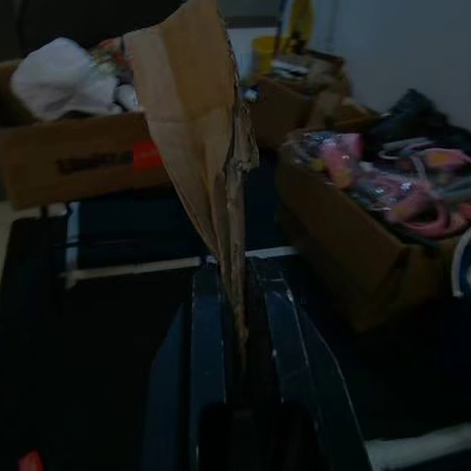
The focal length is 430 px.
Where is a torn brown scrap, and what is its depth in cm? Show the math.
Location: (206, 126)
Edges: (172, 183), (256, 159)
Span in the image = sqrt((256 - 172)^2 + (183 - 159)^2) = 87 px
Actual span: about 2.2 cm
Distance = focal length * actual span / span in the image = 430 * 2.2 / 87 = 10.9 cm
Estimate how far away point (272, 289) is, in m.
0.085
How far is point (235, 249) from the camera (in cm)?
9.2
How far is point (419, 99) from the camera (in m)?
1.225
